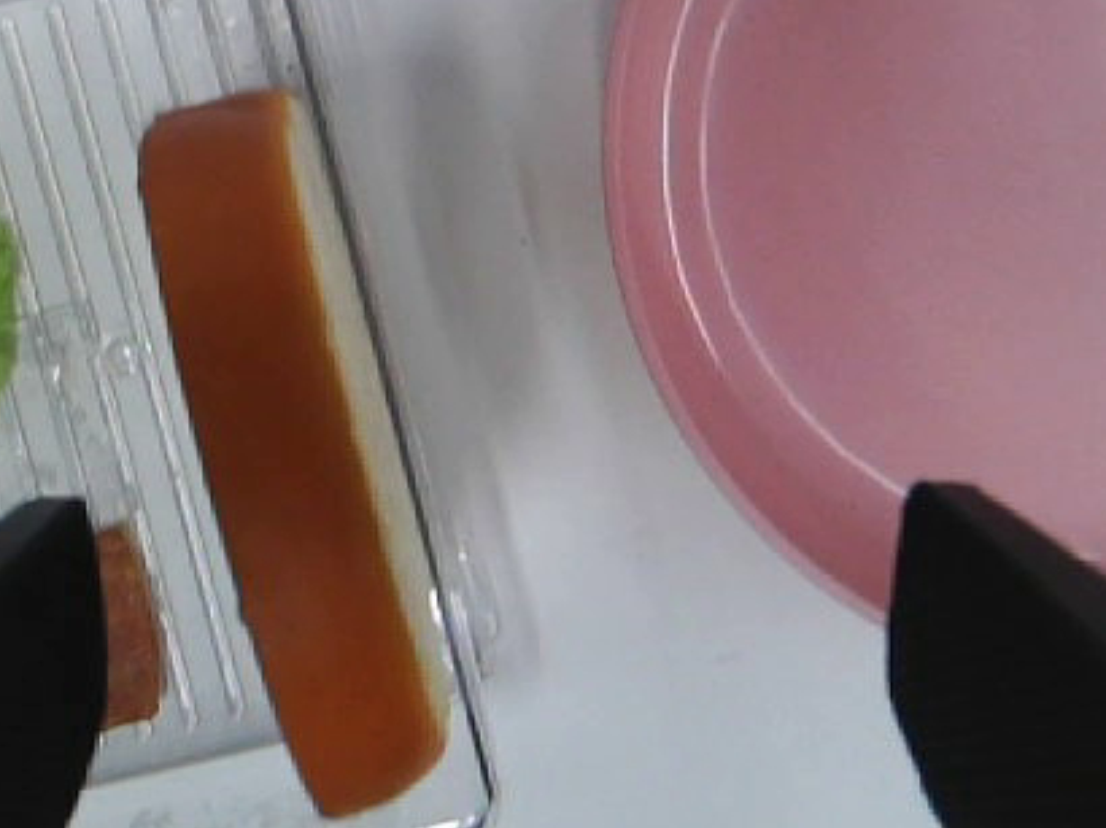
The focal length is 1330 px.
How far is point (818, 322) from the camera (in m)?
0.286
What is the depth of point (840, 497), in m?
0.284
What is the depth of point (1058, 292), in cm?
28.5
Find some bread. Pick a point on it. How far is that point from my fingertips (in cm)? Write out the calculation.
Where the fingertips would meet: at (490, 584), depth ≈ 12.1 cm
Bread: at (295, 459), depth ≈ 15.9 cm
Forward = object depth - fingertip depth = 15.9 - 12.1 = 3.8 cm
Right of the fingertips ≈ -2.3 cm
Down from the fingertips ≈ -0.5 cm
Straight-line distance = sqrt(forward^2 + right^2 + down^2) = sqrt(3.8^2 + (-2.3)^2 + (-0.5)^2) = 4.5 cm
